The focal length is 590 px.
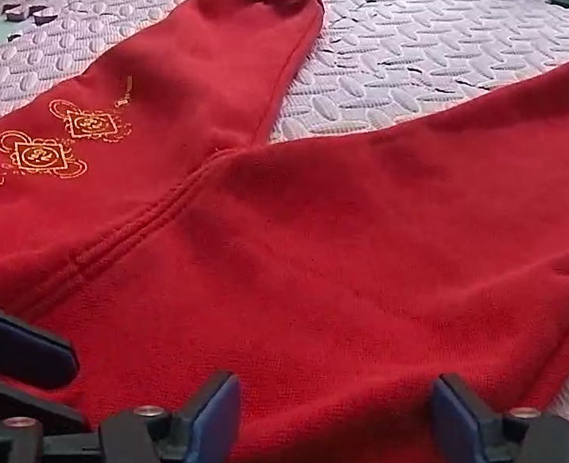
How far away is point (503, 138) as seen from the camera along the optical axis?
31.3cm

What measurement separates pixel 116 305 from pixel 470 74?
1.015 ft

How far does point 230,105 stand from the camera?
314mm

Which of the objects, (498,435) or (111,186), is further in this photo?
(111,186)

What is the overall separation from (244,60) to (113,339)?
0.820 ft

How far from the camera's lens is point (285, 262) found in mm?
229

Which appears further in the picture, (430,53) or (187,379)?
(430,53)

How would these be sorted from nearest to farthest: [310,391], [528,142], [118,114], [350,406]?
1. [350,406]
2. [310,391]
3. [528,142]
4. [118,114]

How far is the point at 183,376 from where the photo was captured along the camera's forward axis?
189 mm

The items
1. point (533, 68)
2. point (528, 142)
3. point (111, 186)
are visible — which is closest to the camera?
point (111, 186)

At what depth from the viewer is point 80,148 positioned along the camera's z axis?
0.317m

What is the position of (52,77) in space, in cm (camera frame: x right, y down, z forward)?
(-18.0, -11.8, 42.2)

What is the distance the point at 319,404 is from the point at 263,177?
125 millimetres

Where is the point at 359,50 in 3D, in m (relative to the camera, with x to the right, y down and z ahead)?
(0.056, -0.138, 0.436)

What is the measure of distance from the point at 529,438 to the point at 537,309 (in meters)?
0.121

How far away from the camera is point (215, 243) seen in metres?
0.234

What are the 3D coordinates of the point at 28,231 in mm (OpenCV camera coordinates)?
(-114, 0, 247)

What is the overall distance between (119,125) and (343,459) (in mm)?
251

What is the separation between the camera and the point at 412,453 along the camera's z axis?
15.2 centimetres

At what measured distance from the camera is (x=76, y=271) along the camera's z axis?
21.3 cm

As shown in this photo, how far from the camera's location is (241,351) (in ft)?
0.646

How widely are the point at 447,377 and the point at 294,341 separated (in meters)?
0.082
